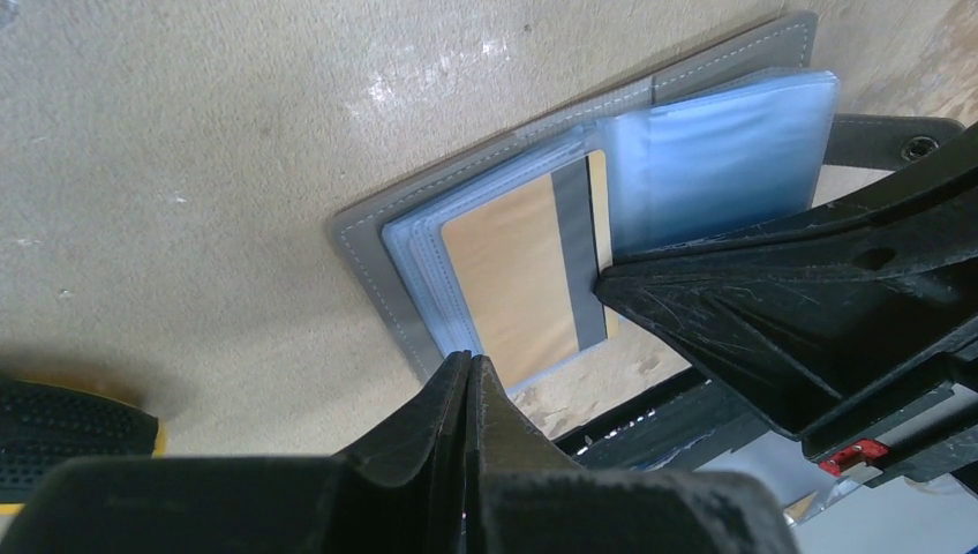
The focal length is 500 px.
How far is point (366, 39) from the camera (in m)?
0.111
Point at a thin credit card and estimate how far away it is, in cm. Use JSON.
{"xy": [527, 245], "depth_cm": 15.9}
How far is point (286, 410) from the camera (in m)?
0.169
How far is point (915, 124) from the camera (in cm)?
17.3
